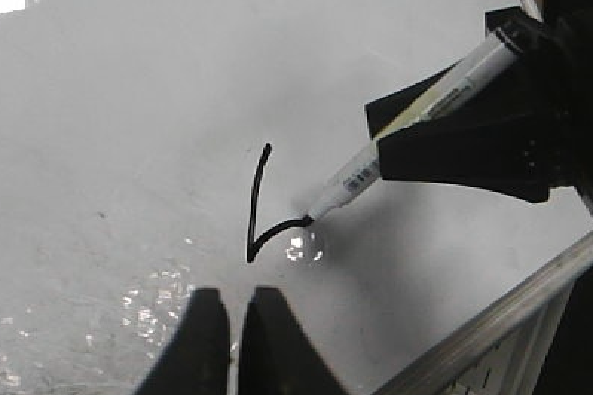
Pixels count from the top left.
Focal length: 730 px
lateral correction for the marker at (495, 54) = right
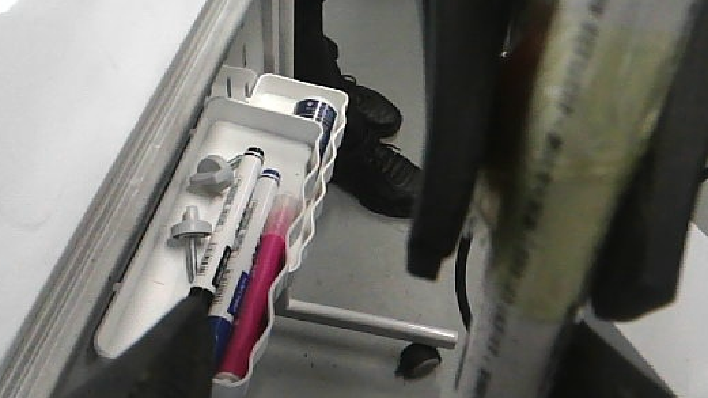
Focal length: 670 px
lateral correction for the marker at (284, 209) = left
